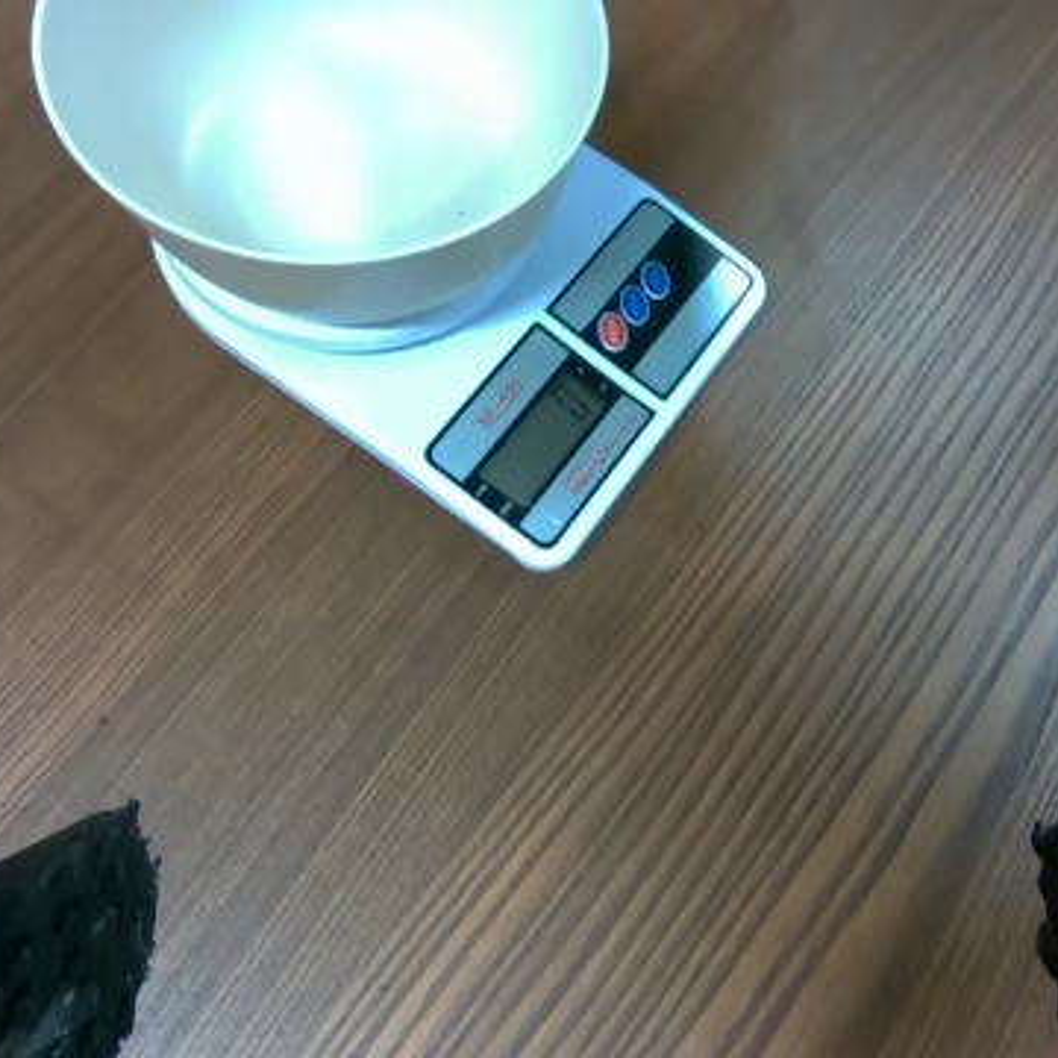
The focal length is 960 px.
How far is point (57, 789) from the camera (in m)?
0.301
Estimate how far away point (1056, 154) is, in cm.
43.7
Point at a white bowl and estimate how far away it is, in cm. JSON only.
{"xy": [330, 142], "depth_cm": 34.4}
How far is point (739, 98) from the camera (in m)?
0.423
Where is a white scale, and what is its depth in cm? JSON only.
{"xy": [527, 401], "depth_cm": 34.1}
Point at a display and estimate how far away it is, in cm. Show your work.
Location: (518, 468)
Endpoints: (503, 491), (586, 384)
Size in the image = √((586 - 503)² + (491 - 384)²) = 135 px
Actual size ≈ 5.0 cm
Depth = focal length · actual size / size in the image = 960 · 5.0 / 135 = 35.6 cm
